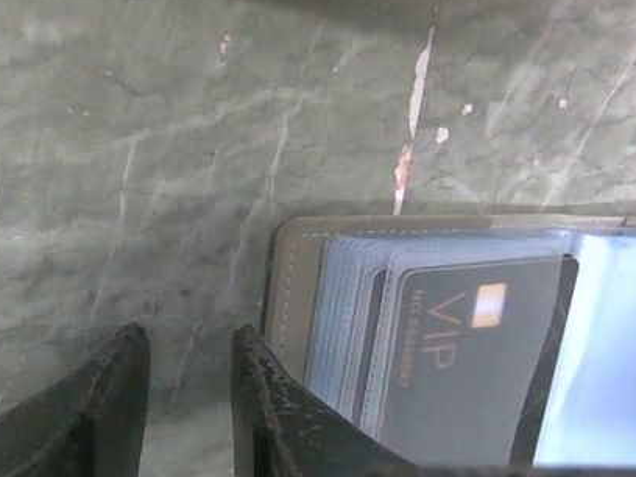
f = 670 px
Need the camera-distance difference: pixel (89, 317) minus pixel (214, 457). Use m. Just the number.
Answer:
-0.025
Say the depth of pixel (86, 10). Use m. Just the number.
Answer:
0.124
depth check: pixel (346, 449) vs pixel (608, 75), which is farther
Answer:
pixel (608, 75)
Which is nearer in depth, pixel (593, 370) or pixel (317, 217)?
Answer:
pixel (317, 217)
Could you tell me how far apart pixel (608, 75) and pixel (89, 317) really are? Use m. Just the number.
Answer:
0.144
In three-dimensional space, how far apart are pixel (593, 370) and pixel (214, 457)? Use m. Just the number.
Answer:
0.108
